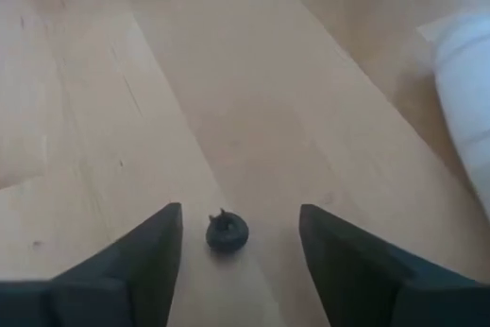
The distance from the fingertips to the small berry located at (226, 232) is 0.01 meters.
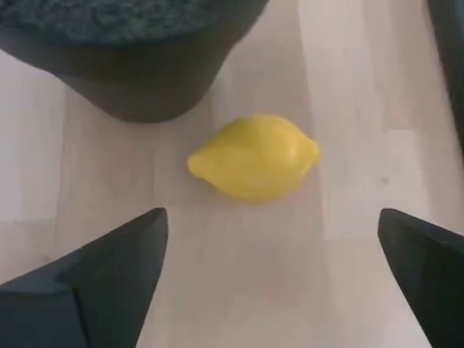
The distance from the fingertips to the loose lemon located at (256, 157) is 0.05 meters.
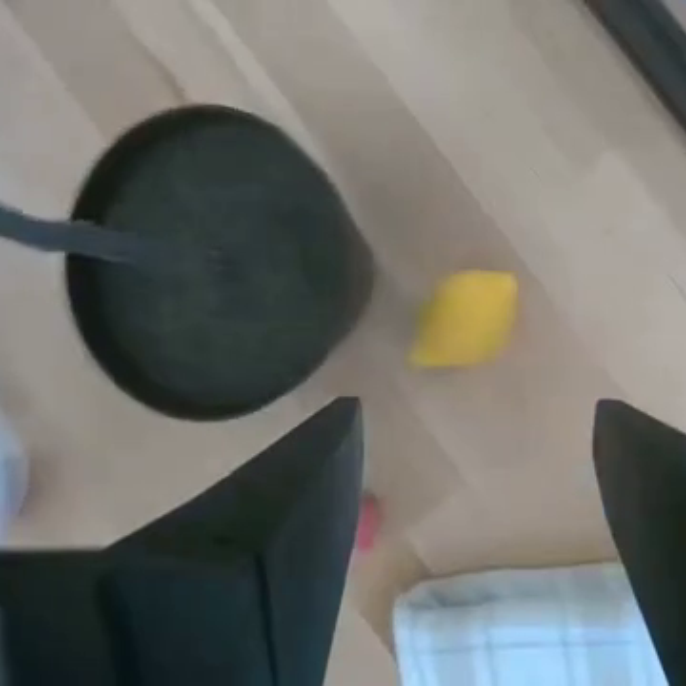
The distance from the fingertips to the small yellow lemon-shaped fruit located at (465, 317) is 0.19 meters.
